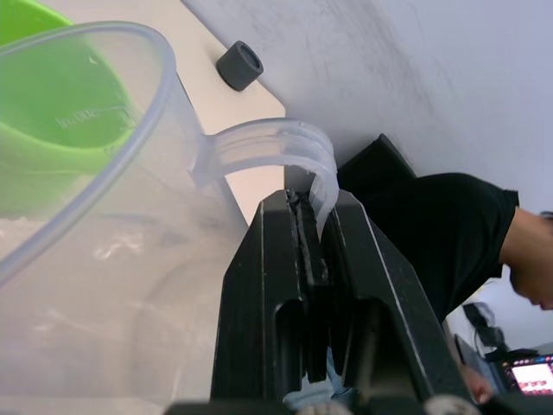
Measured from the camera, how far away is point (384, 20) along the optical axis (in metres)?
0.59

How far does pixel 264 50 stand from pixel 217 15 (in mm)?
102

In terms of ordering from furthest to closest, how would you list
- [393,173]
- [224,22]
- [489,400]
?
[393,173], [224,22], [489,400]

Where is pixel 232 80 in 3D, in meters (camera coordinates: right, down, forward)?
(-0.069, -0.193, 0.527)

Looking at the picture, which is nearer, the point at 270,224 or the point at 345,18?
the point at 270,224

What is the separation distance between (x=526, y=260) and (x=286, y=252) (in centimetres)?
95.8

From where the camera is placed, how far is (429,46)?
616mm

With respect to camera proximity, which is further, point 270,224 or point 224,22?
point 224,22

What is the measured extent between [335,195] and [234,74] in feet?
1.64

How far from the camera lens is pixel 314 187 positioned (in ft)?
0.25

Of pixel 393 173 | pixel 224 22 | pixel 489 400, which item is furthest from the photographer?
pixel 393 173

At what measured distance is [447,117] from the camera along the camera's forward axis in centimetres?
73.4

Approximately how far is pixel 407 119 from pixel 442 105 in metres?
0.07

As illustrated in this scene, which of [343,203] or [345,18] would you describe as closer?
[343,203]

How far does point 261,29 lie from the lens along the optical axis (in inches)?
23.54

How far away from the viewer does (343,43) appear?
61.9cm

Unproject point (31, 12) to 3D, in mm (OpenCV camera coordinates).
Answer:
(-121, -94, 163)

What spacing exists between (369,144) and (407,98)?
13.3 centimetres

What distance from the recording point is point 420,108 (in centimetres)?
71.9

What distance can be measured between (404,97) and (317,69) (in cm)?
19.8

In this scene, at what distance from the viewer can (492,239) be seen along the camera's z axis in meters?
0.78

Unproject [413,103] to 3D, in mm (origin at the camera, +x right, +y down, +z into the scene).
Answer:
(291, -214, 711)

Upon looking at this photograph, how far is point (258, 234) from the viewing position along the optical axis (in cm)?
6.6
